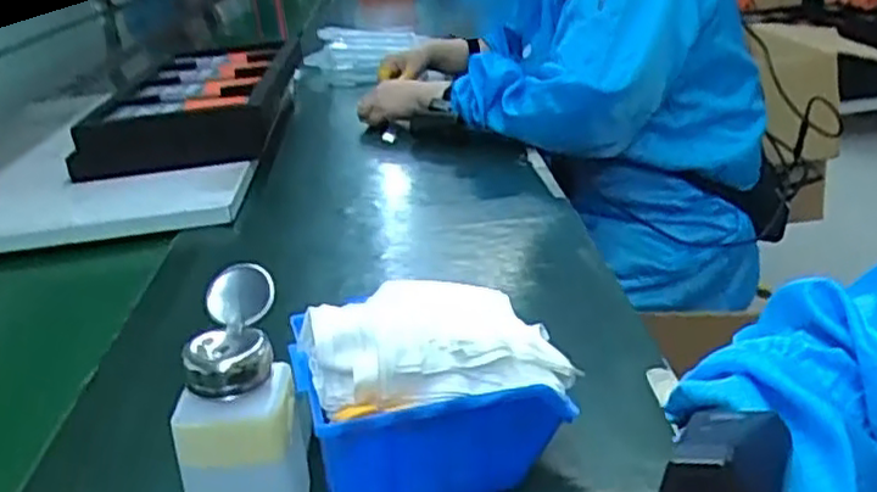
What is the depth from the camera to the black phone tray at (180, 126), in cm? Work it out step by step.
Opposite edges: (71, 179), (298, 41)
Actual size across the view ~ 33.5 cm
Apparent size = sqrt((298 - 71)**2 + (179 - 41)**2) = 266 px
Focal length ~ 820 px
Depth = focal length * actual size / apparent size = 820 * 33.5 / 266 = 103.3 cm
